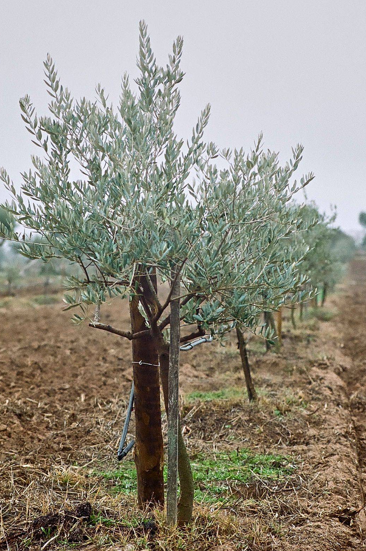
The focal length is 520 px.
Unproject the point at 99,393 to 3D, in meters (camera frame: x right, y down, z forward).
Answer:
(-1.94, 2.73, 12.03)

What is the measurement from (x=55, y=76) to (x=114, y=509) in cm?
465

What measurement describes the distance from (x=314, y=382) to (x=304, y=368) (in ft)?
4.04

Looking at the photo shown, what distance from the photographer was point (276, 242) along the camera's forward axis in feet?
17.3

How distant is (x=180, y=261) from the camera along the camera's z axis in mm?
4780

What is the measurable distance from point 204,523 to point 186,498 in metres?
0.51

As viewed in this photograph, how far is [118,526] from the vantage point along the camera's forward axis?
5526mm

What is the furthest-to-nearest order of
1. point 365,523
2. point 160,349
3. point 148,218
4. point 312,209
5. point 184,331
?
point 184,331 → point 312,209 → point 365,523 → point 160,349 → point 148,218

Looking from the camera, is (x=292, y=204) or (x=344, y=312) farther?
(x=344, y=312)

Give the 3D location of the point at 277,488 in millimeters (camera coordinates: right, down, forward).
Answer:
(1309, 2938, 7158)

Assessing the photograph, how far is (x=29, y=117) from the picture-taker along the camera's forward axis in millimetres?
4848

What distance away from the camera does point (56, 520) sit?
5628 millimetres

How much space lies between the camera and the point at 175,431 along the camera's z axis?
515 cm

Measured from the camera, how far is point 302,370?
1349cm

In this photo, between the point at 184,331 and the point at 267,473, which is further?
the point at 184,331

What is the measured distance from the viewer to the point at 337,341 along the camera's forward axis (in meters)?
18.9

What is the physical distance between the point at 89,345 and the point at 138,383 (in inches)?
501

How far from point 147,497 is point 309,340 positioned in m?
12.9

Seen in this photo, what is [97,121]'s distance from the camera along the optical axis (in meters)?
4.83

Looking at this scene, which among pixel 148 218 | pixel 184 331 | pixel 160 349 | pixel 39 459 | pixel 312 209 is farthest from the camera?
pixel 184 331

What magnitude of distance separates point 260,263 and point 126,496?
3.58 metres

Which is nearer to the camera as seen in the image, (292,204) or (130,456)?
(292,204)

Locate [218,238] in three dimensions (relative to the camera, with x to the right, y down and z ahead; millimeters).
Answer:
(328, -345, 4734)
